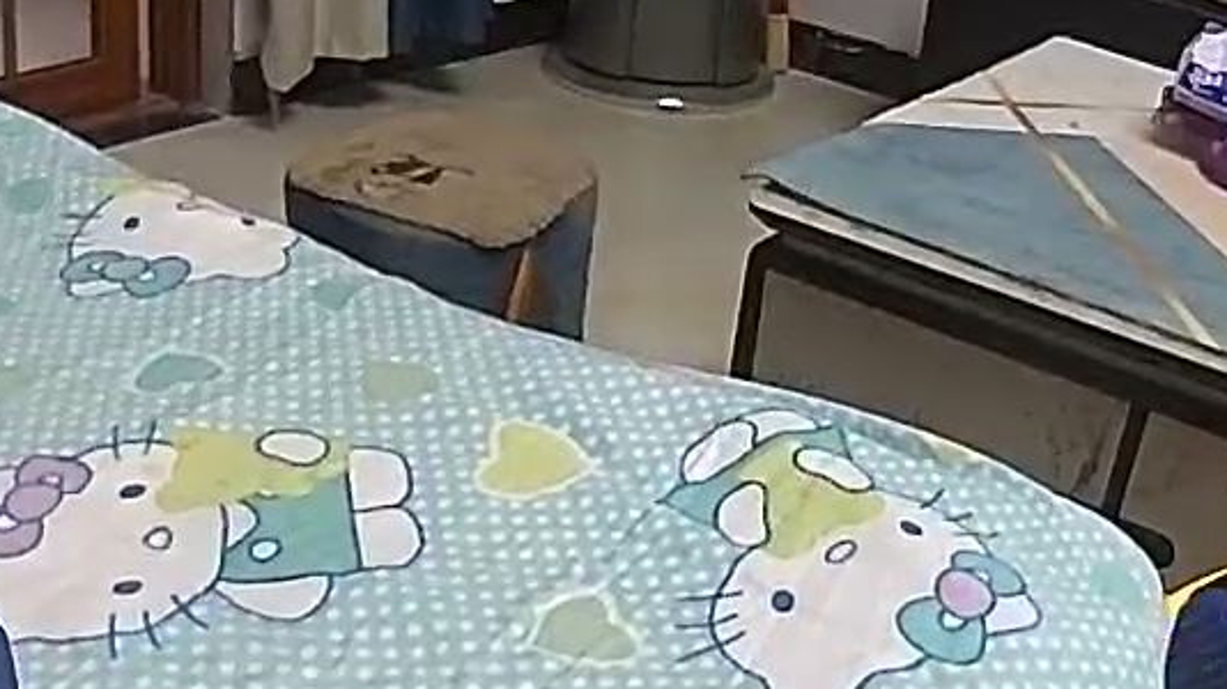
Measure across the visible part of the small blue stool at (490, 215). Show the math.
Real span ≈ 32.8 cm
Opposite edges: (311, 144), (588, 255)
Span in pixels = √((588 - 311)² + (255 - 144)²) = 298 px
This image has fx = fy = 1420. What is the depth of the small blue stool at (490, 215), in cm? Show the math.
Distance = focal length · real span / span in pixels = 1420 · 32.8 / 298 = 156.3 cm
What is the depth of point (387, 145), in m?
1.558
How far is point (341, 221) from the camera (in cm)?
143.1
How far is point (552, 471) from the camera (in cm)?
39.1
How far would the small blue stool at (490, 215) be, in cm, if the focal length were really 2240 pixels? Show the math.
Distance = focal length · real span / span in pixels = 2240 · 32.8 / 298 = 246.6 cm
